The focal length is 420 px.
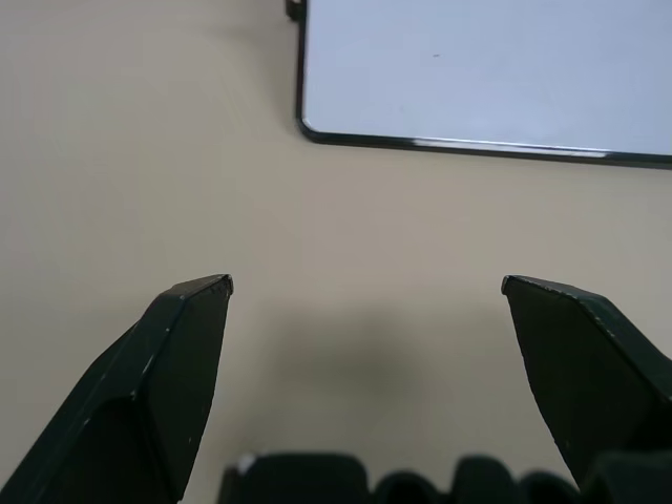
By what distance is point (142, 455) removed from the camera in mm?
63

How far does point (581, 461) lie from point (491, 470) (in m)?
0.028

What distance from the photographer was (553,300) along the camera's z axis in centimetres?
8.1

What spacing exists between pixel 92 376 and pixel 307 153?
155 millimetres

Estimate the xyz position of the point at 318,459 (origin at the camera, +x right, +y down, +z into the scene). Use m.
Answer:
(-0.002, 0.027, 0.054)

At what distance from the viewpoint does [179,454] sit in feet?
0.224

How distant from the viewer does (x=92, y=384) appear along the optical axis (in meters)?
0.060

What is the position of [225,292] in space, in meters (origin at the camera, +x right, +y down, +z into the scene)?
(-0.026, 0.009, 0.097)

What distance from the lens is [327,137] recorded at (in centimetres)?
20.3

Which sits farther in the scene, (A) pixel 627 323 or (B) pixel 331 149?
(B) pixel 331 149

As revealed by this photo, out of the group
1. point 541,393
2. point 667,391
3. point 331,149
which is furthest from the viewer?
point 331,149

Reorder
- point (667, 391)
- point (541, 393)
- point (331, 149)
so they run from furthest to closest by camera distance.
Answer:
point (331, 149) → point (541, 393) → point (667, 391)

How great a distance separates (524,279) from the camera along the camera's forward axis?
9.5 cm

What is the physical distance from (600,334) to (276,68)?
7.47 inches

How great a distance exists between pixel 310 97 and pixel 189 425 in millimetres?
172

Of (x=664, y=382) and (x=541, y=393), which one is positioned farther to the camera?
(x=541, y=393)

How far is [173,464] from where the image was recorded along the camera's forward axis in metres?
0.066

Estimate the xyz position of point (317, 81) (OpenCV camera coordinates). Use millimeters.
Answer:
(-9, -88, 205)

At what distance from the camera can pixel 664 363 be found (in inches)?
2.41

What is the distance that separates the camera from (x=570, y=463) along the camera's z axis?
0.242 feet

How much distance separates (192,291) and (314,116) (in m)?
0.148

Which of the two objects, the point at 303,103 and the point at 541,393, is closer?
the point at 541,393
